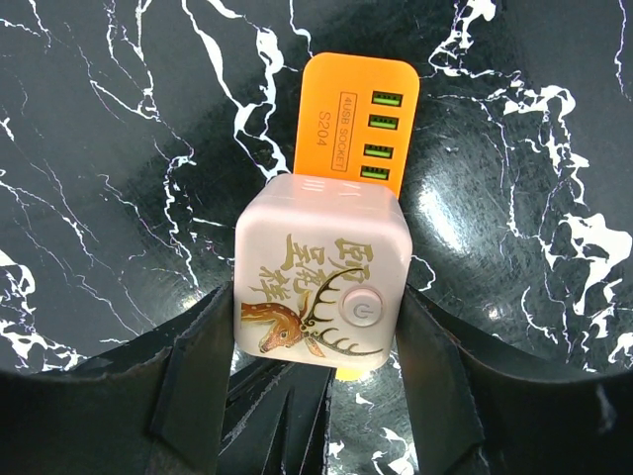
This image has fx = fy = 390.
Operator: the white block adapter seen at [323, 247] how wide
A: 2.1 inches B: 1.4 inches C: 3.2 inches D: 1.0 inches
Robot: A
Operator: Compute the norm of the vector from the white block adapter seen at [323, 247] to the orange socket seen at [359, 99].
A: 2.9 inches B: 6.5 inches
Robot: A
Operator: Which is at a greater distance from the camera, the white block adapter seen at [323, 247] or the orange socket seen at [359, 99]?
A: the orange socket B: the white block adapter
Robot: A
